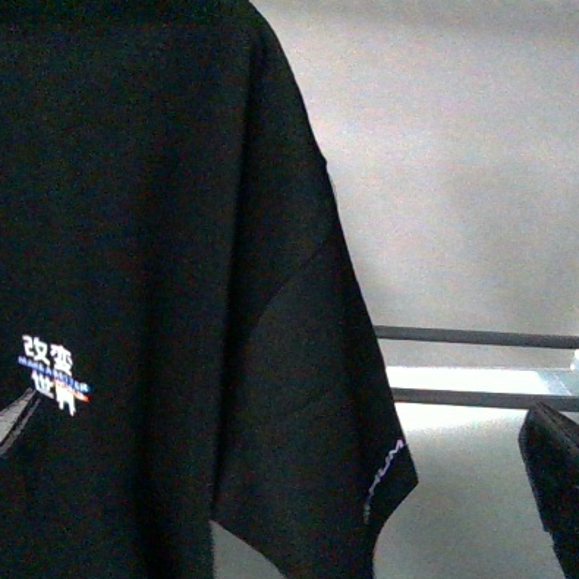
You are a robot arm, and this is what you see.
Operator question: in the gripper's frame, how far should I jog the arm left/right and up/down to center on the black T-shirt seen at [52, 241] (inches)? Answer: 3.5 inches left; 1.6 inches down
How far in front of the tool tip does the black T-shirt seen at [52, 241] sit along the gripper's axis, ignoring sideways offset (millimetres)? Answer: around 165 millimetres
